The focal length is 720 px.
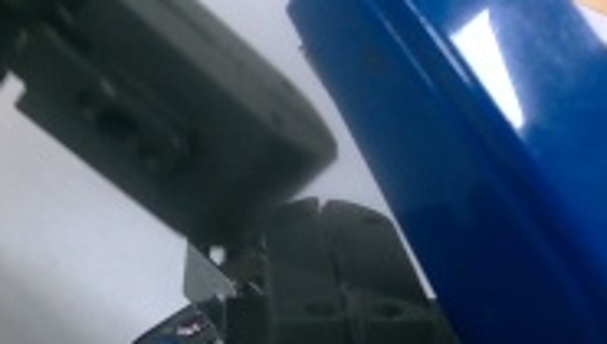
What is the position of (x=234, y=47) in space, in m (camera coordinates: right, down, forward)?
(-0.010, -0.018, 0.105)

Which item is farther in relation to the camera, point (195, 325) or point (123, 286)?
point (123, 286)

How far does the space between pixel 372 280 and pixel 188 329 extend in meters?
0.059

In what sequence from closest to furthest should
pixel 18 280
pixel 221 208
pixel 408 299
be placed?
pixel 408 299 → pixel 221 208 → pixel 18 280

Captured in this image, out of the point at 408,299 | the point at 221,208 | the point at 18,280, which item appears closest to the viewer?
the point at 408,299

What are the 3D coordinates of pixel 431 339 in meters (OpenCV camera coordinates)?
(0.013, 0.017, 0.073)

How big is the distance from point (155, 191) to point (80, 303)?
0.200 ft

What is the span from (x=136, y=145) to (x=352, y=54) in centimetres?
3.3

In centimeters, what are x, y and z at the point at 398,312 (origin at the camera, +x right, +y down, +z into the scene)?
(1.0, 1.5, 7.4)

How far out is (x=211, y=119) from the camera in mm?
96

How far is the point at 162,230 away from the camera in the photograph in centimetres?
17.0

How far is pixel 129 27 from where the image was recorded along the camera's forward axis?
0.092 meters

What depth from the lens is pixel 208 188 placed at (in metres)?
0.100

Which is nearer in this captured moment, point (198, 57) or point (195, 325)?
point (198, 57)

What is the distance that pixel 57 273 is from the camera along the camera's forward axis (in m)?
0.155

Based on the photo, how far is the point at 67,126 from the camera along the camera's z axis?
96mm

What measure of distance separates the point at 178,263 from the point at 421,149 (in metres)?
0.096

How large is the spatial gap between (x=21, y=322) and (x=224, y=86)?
8.1 cm

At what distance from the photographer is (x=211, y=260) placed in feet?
0.311

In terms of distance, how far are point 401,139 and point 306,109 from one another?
0.029m

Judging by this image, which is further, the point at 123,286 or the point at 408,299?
the point at 123,286

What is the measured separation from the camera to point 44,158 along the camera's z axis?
0.606 ft

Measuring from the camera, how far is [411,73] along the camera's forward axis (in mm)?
89
